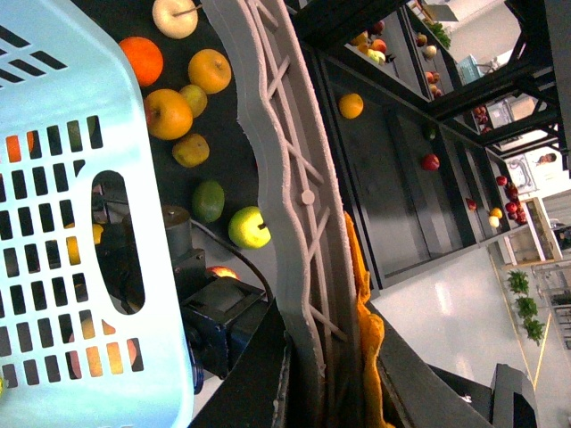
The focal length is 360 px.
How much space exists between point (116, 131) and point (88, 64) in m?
0.048

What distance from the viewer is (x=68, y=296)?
26.7cm

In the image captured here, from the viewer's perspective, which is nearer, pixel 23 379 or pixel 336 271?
pixel 336 271

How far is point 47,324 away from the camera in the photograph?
267 millimetres

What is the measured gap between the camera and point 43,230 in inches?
10.79

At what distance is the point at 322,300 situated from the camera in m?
0.072

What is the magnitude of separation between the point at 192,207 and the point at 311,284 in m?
0.565

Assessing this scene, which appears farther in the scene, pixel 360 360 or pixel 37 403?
pixel 37 403

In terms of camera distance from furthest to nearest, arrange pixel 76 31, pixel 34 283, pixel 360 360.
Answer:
pixel 34 283 > pixel 76 31 > pixel 360 360

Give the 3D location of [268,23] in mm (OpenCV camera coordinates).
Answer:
(-4, -42, 77)

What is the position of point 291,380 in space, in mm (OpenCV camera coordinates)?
(1, 32, 70)

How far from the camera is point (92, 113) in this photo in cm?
26.2

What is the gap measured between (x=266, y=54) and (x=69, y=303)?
269 mm

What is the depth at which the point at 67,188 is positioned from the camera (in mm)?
275

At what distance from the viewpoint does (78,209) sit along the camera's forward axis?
0.267 metres

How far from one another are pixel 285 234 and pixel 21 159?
0.289 meters

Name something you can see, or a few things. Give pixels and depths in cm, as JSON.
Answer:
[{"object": "handle", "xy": [164, 259], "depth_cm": 25.4}]

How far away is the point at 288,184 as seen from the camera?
2.79 inches
